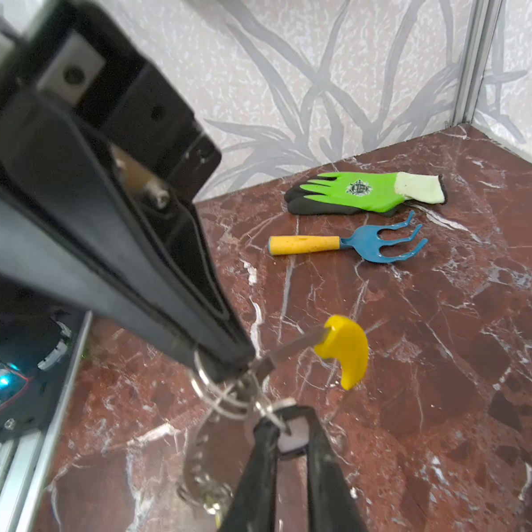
Question: Which edge of the photo, right or left, is the green glove farther from?
Answer: Left

Question: If this photo were printed and then turned round through a full circle, which side would the green glove be on, left or right?
Answer: Right

